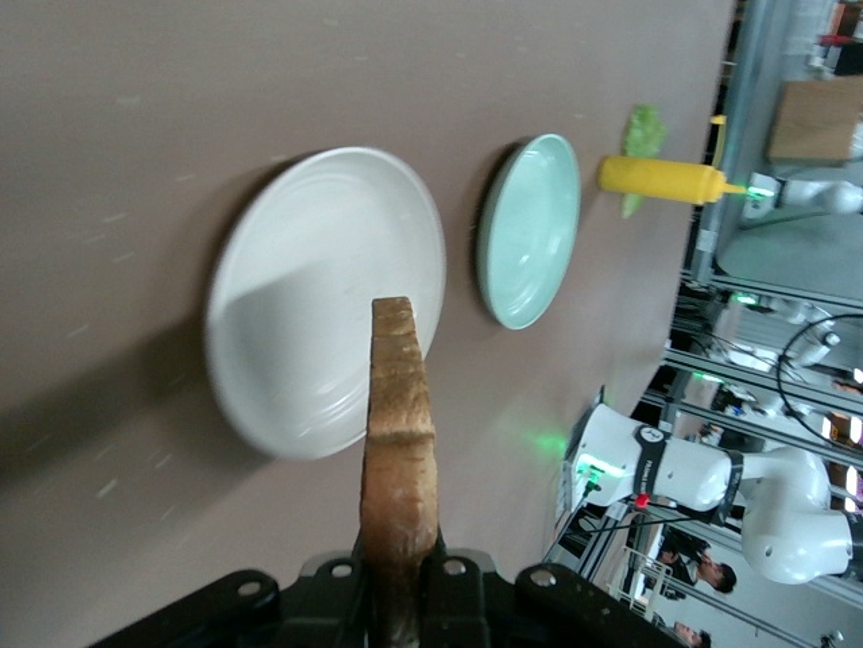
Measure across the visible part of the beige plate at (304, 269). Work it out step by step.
Actual size ≈ 19.1 cm
Edge pixels: (229, 418), (417, 177)
Size in the image = √((417 - 229)² + (418 - 177)²) = 306 px
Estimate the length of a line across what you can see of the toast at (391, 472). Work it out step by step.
Actual size ≈ 1.7 cm
Edge pixels: (362, 472), (437, 472)
Size in the image = 437 - 362 = 75 px
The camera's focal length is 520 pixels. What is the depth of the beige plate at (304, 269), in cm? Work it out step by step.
Distance = focal length × actual size / size in the image = 520 × 19.1 / 306 = 32.5 cm
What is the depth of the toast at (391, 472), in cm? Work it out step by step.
Distance = focal length × actual size / size in the image = 520 × 1.7 / 75 = 11.8 cm
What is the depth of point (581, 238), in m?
0.709
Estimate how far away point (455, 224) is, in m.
0.443
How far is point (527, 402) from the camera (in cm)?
70.2
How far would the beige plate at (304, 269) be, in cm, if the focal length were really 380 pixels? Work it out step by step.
Distance = focal length × actual size / size in the image = 380 × 19.1 / 306 = 23.7 cm
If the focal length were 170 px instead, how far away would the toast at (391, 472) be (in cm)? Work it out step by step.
Distance = focal length × actual size / size in the image = 170 × 1.7 / 75 = 3.9 cm
